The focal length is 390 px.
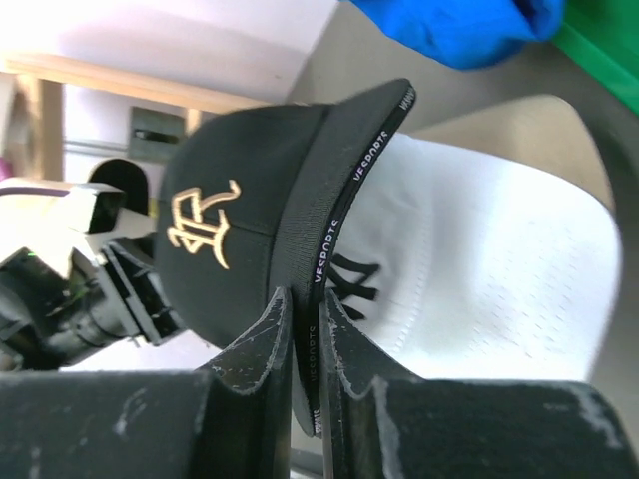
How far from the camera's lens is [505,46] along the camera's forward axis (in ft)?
0.729

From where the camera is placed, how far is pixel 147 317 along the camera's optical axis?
0.326 metres

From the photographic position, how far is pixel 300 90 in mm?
779

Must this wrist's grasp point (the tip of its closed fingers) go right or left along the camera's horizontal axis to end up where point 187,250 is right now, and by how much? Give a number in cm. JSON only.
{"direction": "left", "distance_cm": 6.9}

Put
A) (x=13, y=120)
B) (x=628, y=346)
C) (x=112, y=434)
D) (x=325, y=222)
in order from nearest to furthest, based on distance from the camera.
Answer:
(x=112, y=434) < (x=325, y=222) < (x=628, y=346) < (x=13, y=120)

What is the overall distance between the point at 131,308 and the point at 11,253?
0.125 meters

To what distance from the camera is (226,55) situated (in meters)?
0.735

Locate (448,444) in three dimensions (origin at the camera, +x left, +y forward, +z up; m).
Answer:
(-0.010, 0.031, -0.016)

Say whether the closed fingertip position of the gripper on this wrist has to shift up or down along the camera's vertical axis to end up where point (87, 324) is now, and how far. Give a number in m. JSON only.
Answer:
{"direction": "down", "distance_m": 0.054}

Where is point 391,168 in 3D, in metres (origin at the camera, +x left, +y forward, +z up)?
(-0.042, 0.228, 0.043)

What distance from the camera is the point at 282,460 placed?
65 millimetres

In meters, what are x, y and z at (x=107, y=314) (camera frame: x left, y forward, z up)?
(0.189, 0.345, -0.064)

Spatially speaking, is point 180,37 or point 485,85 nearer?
point 485,85

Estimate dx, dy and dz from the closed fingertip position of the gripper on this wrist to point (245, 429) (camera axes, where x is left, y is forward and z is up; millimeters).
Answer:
(4, -109, 1)

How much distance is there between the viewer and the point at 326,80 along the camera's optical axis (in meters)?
0.669

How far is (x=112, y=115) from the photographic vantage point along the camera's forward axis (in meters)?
0.844

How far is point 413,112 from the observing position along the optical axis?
0.448m

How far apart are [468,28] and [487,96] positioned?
14.0cm

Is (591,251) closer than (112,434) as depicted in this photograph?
No

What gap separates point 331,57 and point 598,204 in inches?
22.04

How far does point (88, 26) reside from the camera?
647 mm

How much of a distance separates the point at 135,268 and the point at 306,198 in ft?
0.827

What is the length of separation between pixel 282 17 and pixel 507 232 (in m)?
0.621

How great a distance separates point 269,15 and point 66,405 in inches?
29.92

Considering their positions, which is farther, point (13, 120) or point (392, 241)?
point (13, 120)

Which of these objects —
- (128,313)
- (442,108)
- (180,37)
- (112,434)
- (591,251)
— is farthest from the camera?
(180,37)

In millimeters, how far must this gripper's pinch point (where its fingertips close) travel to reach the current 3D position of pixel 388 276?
92
